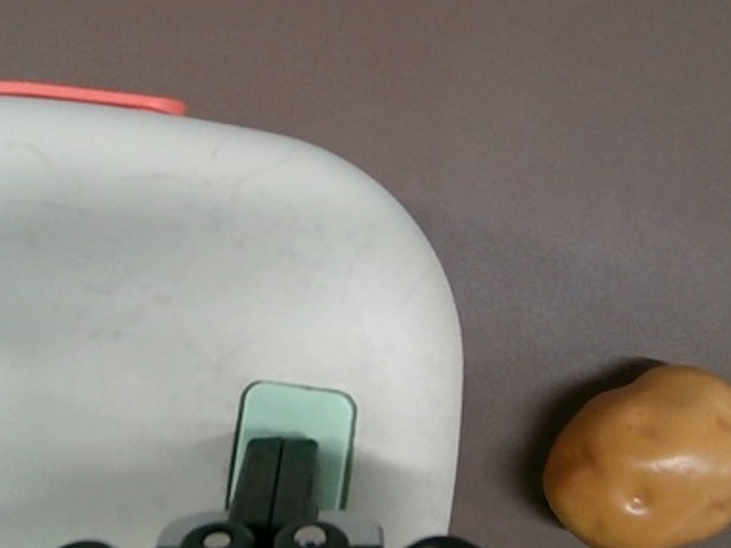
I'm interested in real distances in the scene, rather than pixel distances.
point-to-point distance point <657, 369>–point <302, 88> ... 8.1 in
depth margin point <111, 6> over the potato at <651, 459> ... 1.9 in
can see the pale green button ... True
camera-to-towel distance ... Not found
